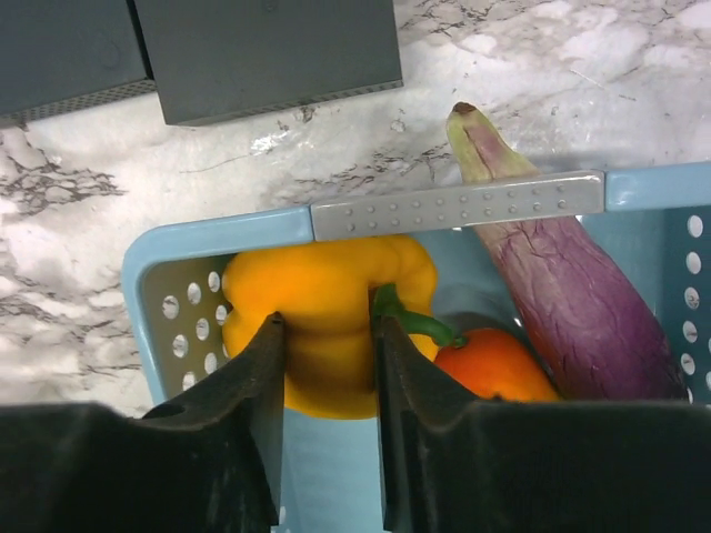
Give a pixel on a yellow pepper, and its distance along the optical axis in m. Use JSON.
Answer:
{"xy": [322, 289], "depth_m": 0.136}

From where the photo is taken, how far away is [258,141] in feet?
0.665

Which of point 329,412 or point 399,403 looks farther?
point 329,412

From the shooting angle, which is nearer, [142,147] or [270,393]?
[270,393]

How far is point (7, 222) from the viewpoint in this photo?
9.10 inches

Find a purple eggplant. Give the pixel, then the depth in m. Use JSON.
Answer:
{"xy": [578, 289], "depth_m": 0.135}

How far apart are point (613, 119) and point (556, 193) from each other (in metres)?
0.098

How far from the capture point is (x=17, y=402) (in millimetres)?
265

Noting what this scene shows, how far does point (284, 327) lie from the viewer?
14.1 centimetres

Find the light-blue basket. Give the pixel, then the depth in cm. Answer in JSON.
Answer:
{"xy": [211, 235], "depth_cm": 13.0}

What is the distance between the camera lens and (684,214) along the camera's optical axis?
173 millimetres

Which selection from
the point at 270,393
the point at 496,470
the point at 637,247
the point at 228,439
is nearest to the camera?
the point at 496,470

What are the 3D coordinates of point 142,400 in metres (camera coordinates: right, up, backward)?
(-0.127, -0.076, -0.253)

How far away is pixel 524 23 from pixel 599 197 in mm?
104

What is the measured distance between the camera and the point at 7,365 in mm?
258

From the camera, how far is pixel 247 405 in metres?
0.076

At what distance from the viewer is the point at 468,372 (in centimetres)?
17.3

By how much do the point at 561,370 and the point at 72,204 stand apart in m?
0.242

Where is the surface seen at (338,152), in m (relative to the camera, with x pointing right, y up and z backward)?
(-0.009, 0.054, -0.200)

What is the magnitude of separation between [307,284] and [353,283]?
0.015m
